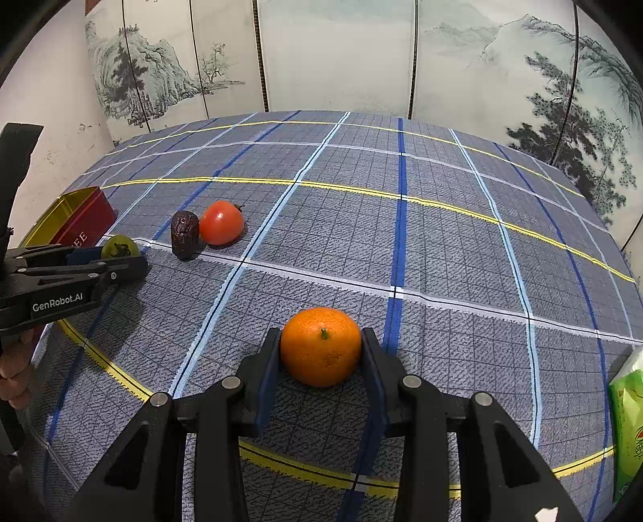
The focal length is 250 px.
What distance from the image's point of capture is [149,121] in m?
1.007

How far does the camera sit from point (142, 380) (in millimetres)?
111

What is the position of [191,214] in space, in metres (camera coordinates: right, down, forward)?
(-0.094, -0.043, 0.161)

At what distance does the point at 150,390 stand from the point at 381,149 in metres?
0.341

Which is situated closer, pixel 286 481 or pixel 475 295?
pixel 286 481

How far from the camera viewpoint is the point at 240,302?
0.146m

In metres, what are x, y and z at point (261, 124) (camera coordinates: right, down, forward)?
(-0.107, -0.273, 0.387)

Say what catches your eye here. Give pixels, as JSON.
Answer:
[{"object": "green packet", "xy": [627, 421]}]

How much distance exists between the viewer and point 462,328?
12.7 centimetres

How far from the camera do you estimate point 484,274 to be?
15.2 cm

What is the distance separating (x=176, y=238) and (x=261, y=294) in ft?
0.250

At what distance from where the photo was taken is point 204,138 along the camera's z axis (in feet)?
1.221

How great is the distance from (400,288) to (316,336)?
0.072 m

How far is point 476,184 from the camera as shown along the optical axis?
23.5 centimetres

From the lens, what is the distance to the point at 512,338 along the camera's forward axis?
11.8 cm

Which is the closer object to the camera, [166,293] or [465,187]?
[166,293]

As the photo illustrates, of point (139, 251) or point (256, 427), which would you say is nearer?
point (256, 427)

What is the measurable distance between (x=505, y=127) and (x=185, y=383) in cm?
87.7
